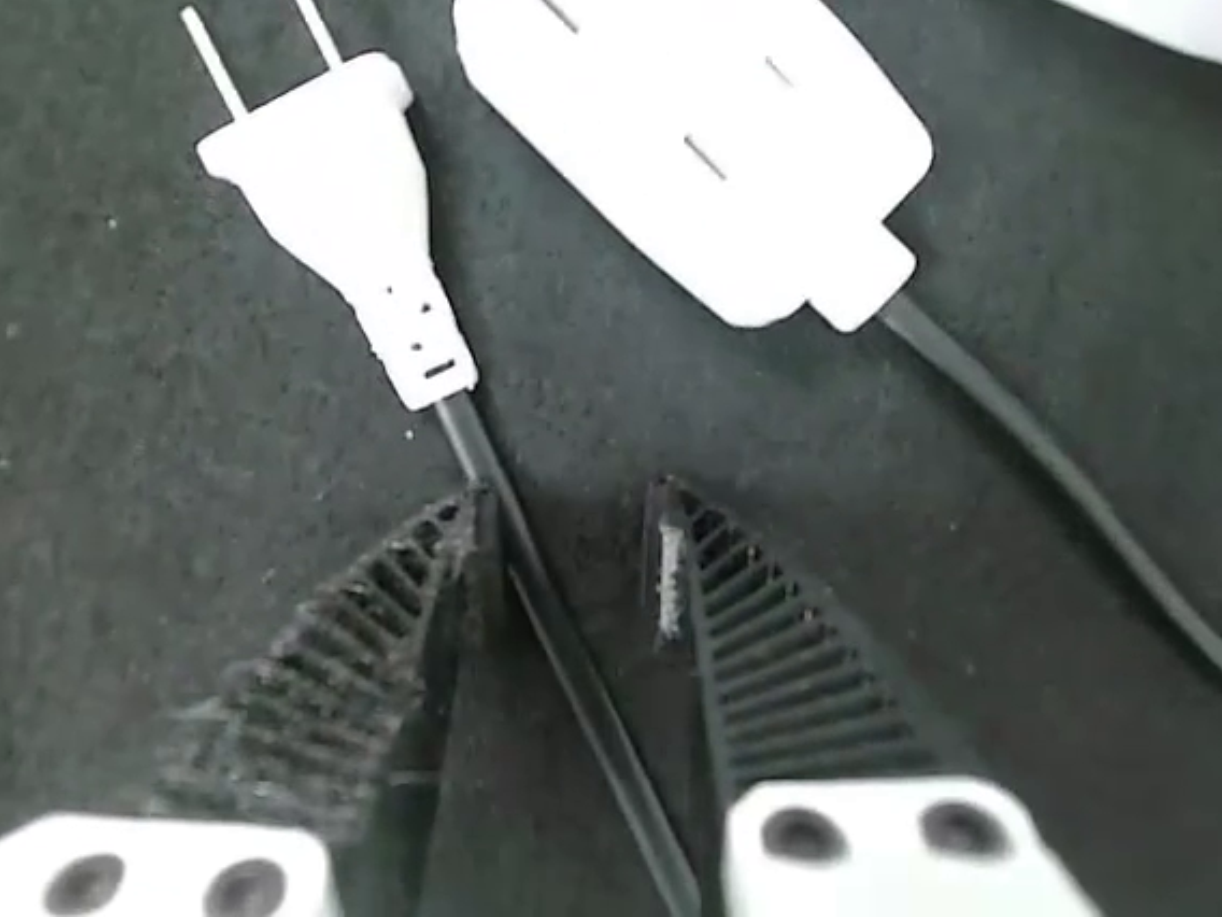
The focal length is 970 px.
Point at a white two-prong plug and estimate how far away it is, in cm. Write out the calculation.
Pixel: (323, 162)
Opposite edges: (278, 240), (409, 129)
Size in pixels = √((409 - 278)² + (240 - 129)²) = 172 px
Physical size ≈ 2.1 cm
Distance = focal length × physical size / size in pixels = 970 × 2.1 / 172 = 11.8 cm
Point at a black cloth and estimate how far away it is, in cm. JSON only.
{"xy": [160, 431], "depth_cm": 12.1}
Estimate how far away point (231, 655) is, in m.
0.12
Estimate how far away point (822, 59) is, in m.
0.10
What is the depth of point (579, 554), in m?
0.12
